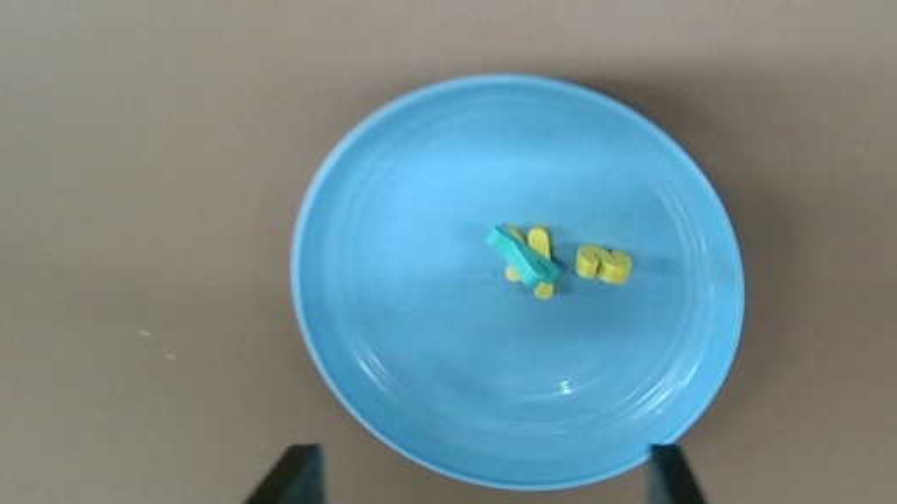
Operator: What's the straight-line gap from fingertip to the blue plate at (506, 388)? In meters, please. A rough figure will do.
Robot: 0.16 metres
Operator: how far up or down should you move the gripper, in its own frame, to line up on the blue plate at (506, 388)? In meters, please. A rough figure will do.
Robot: down by 0.04 metres
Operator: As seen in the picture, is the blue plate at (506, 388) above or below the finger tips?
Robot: above
